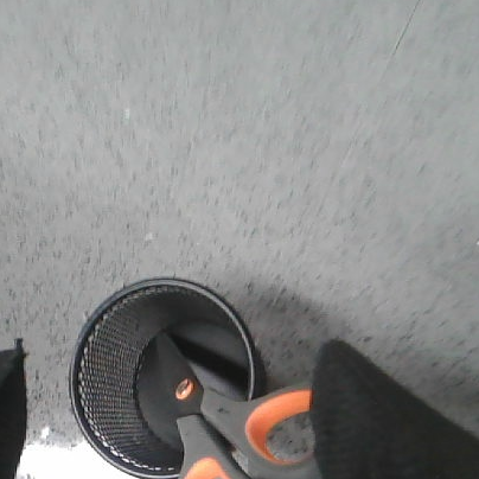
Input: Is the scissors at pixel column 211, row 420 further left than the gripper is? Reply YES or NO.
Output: NO.
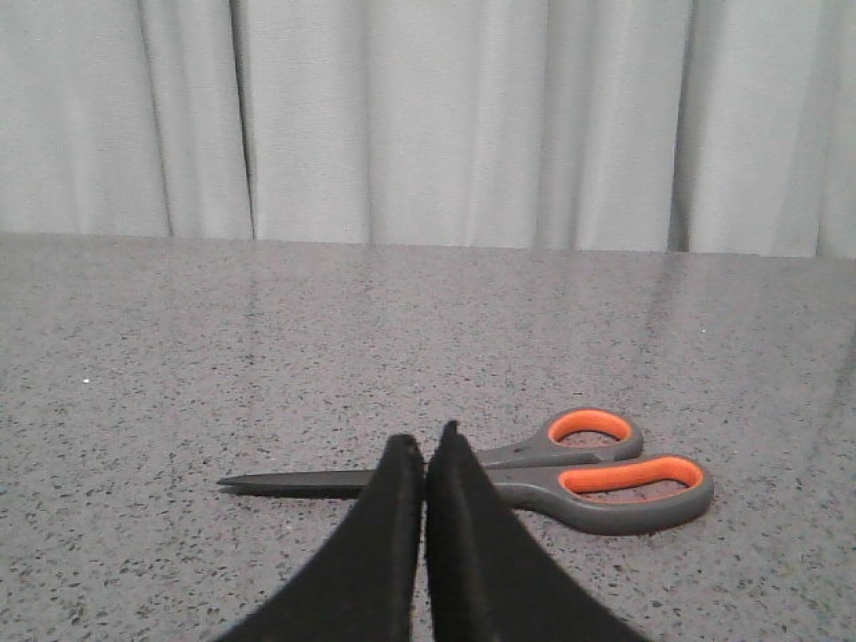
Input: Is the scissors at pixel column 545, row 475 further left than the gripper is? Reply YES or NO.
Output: NO.
